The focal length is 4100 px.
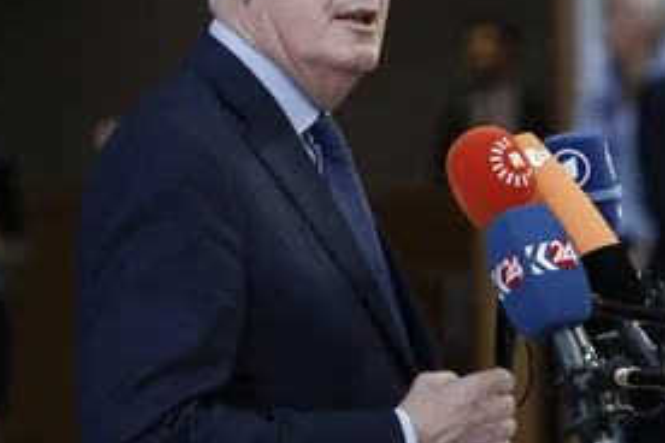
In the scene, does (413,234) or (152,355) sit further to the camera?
(413,234)

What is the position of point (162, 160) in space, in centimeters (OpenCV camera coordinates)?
(-16, -6, 379)

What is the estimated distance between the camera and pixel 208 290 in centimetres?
370

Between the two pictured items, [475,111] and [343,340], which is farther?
[475,111]

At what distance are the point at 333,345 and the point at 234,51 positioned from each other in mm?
352

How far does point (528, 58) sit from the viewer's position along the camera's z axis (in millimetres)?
21335

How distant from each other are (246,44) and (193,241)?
39cm

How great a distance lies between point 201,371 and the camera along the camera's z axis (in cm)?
368

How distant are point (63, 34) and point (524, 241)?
17700 millimetres

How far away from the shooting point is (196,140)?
151 inches

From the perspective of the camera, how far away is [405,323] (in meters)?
4.17

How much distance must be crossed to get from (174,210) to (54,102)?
17.4 m

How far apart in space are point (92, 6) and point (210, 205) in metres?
17.5

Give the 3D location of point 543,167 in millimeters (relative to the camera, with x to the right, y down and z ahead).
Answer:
(191, -49, 3717)

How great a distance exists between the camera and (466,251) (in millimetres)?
15552

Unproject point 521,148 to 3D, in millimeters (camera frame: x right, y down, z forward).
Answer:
(172, -67, 3724)

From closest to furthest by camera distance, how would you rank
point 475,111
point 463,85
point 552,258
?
point 552,258, point 475,111, point 463,85

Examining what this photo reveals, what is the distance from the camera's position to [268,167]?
391 centimetres

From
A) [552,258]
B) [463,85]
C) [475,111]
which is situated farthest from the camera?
[463,85]

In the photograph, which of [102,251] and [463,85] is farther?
[463,85]

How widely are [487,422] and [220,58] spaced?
51cm

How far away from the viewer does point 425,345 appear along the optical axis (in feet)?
13.7

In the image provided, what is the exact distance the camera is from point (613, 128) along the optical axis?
12.3 metres
